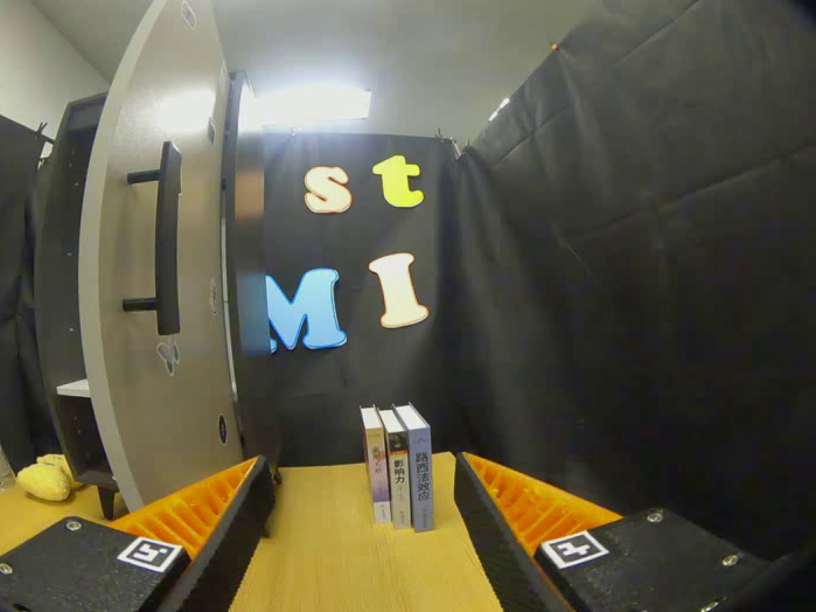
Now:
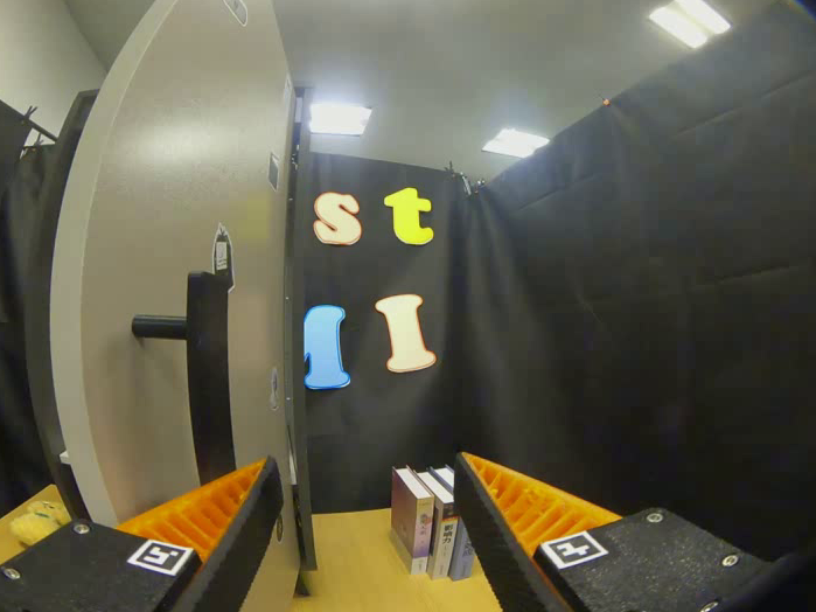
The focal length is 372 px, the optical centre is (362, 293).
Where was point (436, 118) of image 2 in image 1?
[436, 92]
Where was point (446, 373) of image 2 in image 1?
[439, 325]
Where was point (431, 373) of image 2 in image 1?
[424, 326]
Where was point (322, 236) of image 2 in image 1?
[314, 206]
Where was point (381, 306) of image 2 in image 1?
[374, 266]
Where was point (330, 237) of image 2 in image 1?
[322, 207]
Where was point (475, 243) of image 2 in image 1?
[465, 200]
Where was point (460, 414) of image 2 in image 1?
[457, 366]
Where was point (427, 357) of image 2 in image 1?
[420, 312]
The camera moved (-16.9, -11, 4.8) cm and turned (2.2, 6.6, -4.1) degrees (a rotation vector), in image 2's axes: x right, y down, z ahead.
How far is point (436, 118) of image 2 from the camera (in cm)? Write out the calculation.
In image 1: (436, 92)
Lens distortion: too large to triangulate
Estimated depth: about 265.7 cm
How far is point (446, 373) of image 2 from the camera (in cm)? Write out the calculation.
In image 1: (439, 325)
Lens distortion: too large to triangulate
Estimated depth: about 121.8 cm
